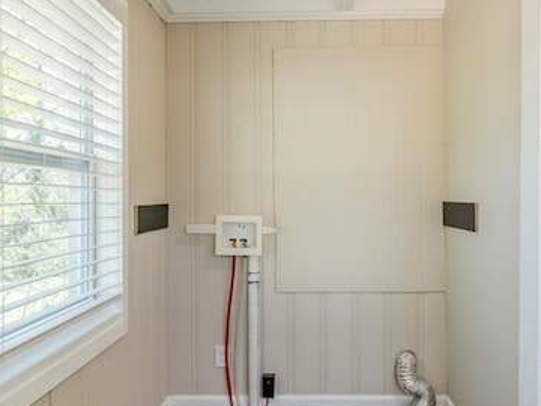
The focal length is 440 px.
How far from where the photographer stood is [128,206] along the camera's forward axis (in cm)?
202

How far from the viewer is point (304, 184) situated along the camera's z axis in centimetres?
252

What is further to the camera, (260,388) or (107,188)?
(260,388)

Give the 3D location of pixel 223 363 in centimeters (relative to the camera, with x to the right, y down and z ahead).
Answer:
(-26, 92, 254)

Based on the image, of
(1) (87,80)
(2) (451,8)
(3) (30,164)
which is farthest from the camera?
(2) (451,8)

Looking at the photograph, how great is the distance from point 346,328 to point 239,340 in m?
0.62

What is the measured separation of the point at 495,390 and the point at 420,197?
105cm

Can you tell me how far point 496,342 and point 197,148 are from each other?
5.93 feet

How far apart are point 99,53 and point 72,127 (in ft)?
1.21

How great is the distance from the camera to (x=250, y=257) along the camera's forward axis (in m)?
2.45

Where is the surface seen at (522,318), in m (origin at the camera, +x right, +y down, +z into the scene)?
(0.86, 0.39, 1.45)

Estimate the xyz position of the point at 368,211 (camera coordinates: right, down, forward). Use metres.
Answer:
(0.57, 0.05, 2.48)

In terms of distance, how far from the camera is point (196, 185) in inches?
101

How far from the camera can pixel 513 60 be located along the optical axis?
1.62 m

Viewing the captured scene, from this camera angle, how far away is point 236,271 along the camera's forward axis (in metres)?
2.54

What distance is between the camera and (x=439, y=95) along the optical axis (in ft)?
8.07

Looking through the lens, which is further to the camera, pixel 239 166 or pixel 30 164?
pixel 239 166

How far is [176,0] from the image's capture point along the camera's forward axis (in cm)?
250

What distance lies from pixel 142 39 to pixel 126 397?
1.70 m

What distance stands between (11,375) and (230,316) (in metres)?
1.39

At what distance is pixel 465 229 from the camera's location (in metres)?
2.12

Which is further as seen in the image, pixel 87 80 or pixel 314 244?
pixel 314 244

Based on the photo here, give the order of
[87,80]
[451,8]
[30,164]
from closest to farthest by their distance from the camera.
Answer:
[30,164], [87,80], [451,8]
